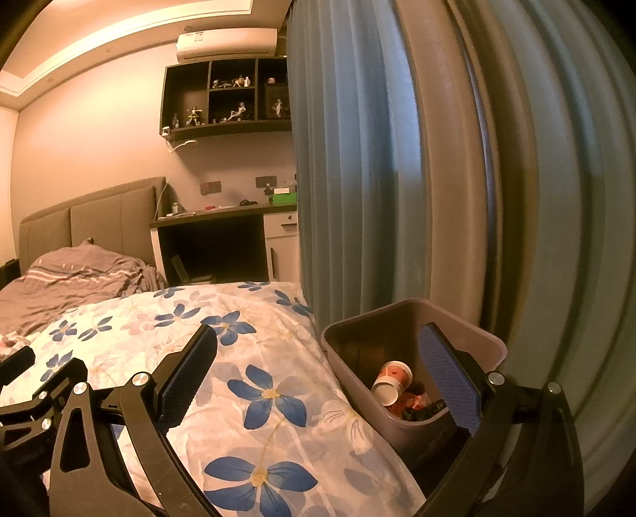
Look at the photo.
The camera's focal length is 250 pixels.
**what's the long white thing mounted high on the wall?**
an air conditioner

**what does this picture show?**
a bedroom with a bed in floral bedding, a desk, wall shelves with figurines, long curtains and an open bin with some items in it, with black gripper parts in the foreground.

**Tell me if the bin at pixel (414, 427) is nearer to the camera than 10 centimeters. Answer yes or no.**
No.

**In three-dimensional space, how far apart are the paper cup at pixel (391, 381) and the bin at pixel (414, 427) in centimetres? Digits only.**
19.9

**Tell me how far into the scene the spot at (189, 415) sits, measured from the camera. I need it in centimetres. Digits only.**
21.2

**For this image, determine the depth of the paper cup at pixel (391, 381). I need it in centimetres. Digits only.**
38.9

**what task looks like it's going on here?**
it looks like a gripper is putting something into the bin or taking something out, though it's not clear which.

